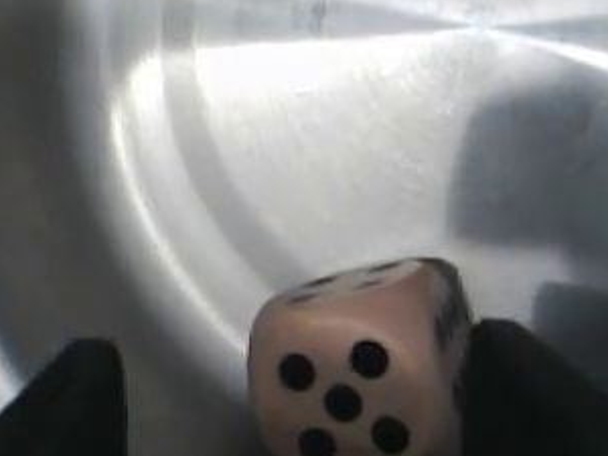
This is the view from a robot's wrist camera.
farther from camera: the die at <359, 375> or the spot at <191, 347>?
The spot at <191, 347>
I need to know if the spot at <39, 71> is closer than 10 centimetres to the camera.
No
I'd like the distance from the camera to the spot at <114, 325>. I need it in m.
0.168 metres
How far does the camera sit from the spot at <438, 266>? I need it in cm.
16.2 centimetres
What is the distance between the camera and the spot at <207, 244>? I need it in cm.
17.9 centimetres
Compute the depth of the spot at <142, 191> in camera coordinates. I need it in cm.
18.0 centimetres
